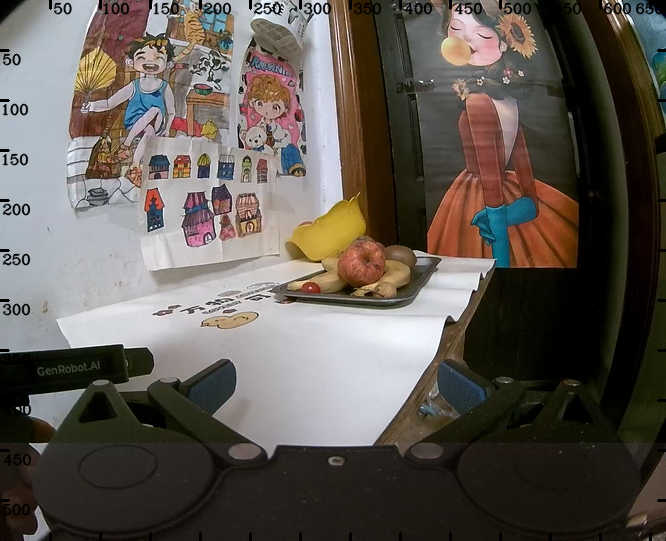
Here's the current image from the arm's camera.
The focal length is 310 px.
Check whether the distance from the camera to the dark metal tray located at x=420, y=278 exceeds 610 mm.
no
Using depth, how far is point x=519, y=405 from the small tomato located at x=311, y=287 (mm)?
357 mm
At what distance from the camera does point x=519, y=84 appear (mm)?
797 mm
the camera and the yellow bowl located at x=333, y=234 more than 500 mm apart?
yes
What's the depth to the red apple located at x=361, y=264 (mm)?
412 mm
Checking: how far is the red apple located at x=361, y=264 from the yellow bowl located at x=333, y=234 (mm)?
299 mm
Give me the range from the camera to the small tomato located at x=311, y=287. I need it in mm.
418 mm
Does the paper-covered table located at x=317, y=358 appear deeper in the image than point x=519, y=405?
yes
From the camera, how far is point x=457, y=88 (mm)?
873 mm
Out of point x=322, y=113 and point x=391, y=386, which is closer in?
point x=391, y=386
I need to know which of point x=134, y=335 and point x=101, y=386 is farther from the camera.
point x=134, y=335
